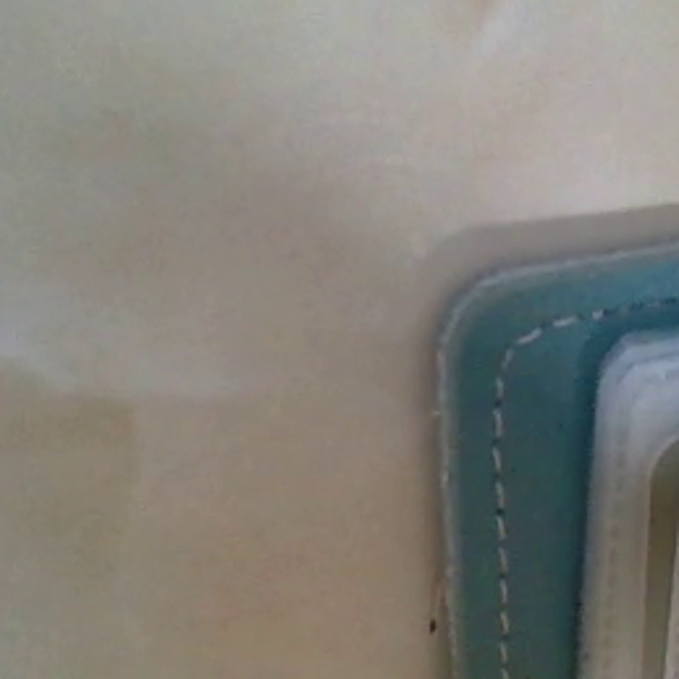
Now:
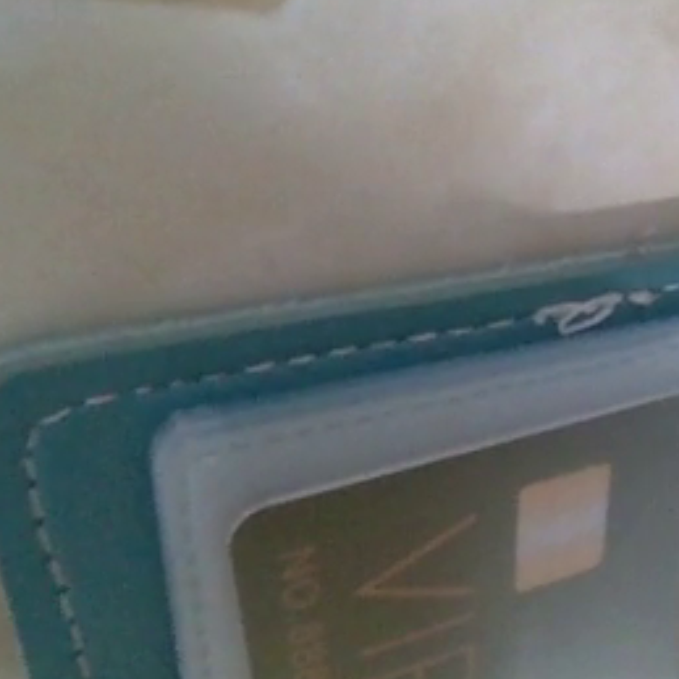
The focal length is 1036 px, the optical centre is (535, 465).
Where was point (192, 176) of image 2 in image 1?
out of view
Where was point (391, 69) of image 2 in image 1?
out of view
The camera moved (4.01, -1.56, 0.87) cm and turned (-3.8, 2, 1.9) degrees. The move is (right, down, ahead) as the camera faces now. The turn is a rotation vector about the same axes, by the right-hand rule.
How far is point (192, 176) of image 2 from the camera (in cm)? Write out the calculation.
Match in image 1: out of view, so can't triangulate
Depth by eye ~ 6.4 cm
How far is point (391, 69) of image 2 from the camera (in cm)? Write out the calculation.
Match in image 1: out of view, so can't triangulate
Depth by eye ~ 6.6 cm
